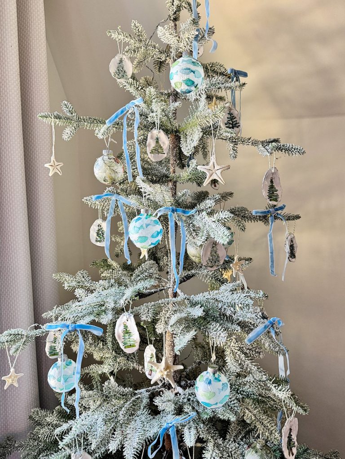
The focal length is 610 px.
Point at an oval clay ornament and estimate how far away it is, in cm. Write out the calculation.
Location: (127, 333)
Opposite edges: (123, 312), (131, 353)
Size in the image = sqrt((131 - 123)**2 + (353 - 312)**2) = 42 px
True size ~ 8.9 cm
Distance = focal length * true size / size in the image = 610 * 8.9 / 42 = 129.3 cm
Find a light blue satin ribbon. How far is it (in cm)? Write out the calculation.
Location: (280, 357)
Opposite edges: (267, 321), (280, 430)
Size in the image = sqrt((280 - 267)**2 + (430 - 321)**2) = 110 px
True size ~ 22.8 cm
Distance = focal length * true size / size in the image = 610 * 22.8 / 110 = 126.4 cm
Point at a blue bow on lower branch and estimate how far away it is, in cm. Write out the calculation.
Location: (79, 353)
Opposite edges: (75, 324), (77, 417)
Size in the image = sqrt((77 - 75)**2 + (417 - 324)**2) = 93 px
True size ~ 19.9 cm
Distance = focal length * true size / size in the image = 610 * 19.9 / 93 = 130.5 cm
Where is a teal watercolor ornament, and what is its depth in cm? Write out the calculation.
Location: (145, 231)
Opposite edges: (145, 209), (146, 259)
Size in the image = sqrt((146 - 145)**2 + (259 - 209)**2) = 50 px
True size ~ 10.5 cm
Distance = focal length * true size / size in the image = 610 * 10.5 / 50 = 128.1 cm
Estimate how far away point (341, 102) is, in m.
1.782
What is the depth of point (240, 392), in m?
1.404
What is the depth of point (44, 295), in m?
1.743
